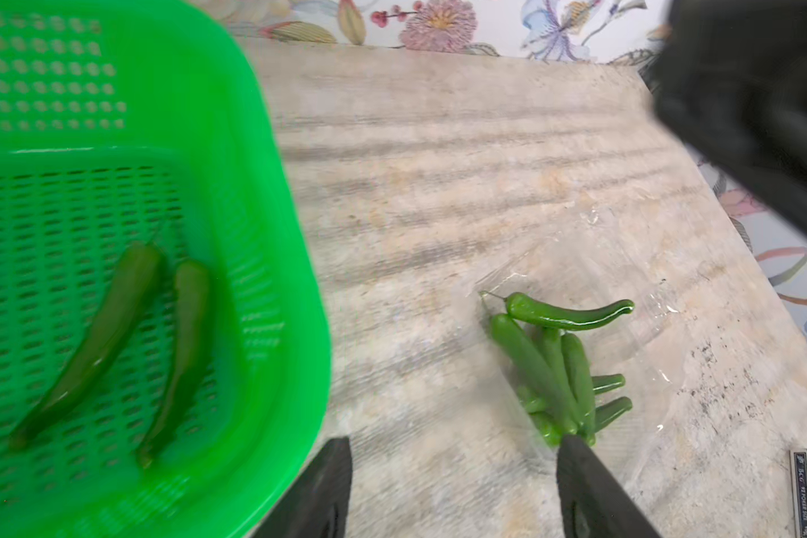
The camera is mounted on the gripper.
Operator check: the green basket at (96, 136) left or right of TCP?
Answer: Left.
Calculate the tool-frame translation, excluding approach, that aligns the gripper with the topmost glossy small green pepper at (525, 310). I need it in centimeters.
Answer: 5.3 centimeters right / 9.1 centimeters down.
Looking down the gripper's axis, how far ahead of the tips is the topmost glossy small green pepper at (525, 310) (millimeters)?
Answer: 183 millimeters.
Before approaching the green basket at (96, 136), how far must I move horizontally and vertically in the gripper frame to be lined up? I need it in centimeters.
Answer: 22.9 centimeters left / 3.5 centimeters up.
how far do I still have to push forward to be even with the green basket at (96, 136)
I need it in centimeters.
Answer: 18.3 centimeters.
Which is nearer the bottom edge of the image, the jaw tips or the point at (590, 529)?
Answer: The point at (590, 529).
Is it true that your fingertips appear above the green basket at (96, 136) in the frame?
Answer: No.
